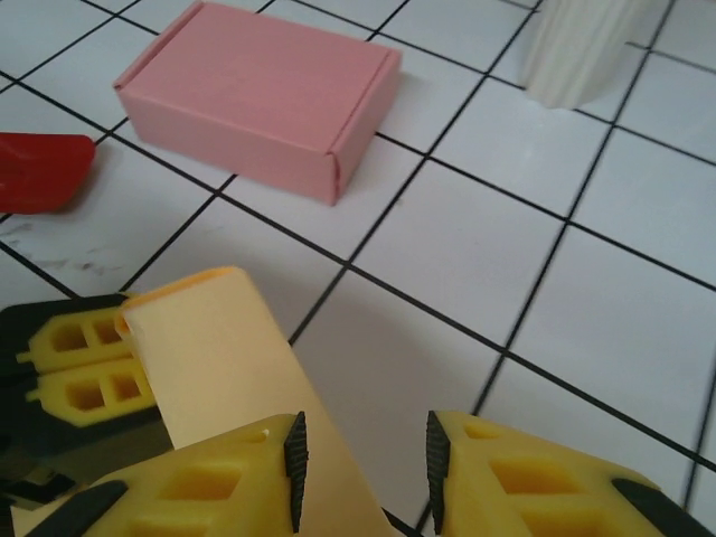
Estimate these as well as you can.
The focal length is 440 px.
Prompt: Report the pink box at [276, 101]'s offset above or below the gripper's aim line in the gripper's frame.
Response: 4.7 cm up.

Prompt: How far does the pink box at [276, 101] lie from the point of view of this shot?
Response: ~26.5 cm.

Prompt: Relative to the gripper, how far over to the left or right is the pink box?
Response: 5.1 cm left.

